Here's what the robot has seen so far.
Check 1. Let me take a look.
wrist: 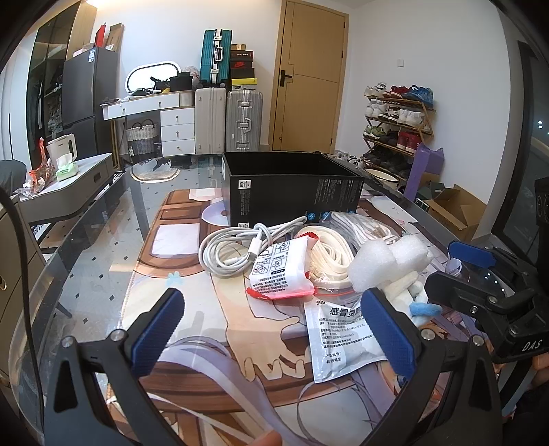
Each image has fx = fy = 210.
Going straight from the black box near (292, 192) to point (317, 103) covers 266.8 centimetres.
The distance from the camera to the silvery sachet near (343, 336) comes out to 13.9 centimetres.
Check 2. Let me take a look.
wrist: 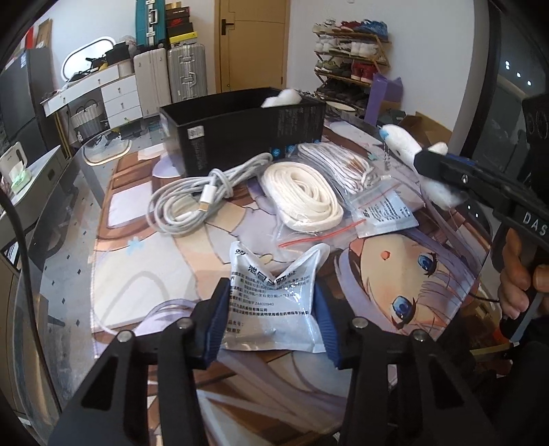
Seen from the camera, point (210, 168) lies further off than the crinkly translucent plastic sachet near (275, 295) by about 6.6 centimetres.
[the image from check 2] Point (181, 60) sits 126.9 centimetres from the camera.
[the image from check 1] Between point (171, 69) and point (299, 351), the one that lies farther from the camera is point (171, 69).
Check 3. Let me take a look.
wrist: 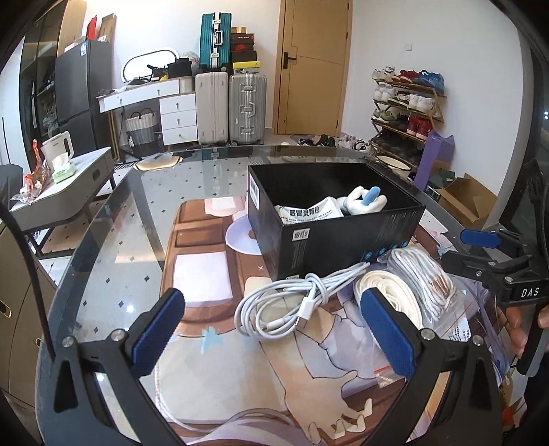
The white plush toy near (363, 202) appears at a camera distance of 22.5 centimetres.
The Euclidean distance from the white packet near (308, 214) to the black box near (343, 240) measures 5.8 centimetres.
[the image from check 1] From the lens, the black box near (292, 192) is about 24.0 centimetres away.
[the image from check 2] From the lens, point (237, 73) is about 201.3 centimetres away.
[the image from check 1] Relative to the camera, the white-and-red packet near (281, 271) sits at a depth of 15.8 centimetres.
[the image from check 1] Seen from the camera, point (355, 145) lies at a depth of 230.6 centimetres.
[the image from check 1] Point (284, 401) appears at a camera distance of 10.0 centimetres.
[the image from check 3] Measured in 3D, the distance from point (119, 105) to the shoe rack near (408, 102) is 249.7 centimetres.
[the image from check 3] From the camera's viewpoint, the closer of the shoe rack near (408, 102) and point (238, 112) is the shoe rack near (408, 102).
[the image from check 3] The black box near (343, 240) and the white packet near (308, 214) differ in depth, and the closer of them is the black box.
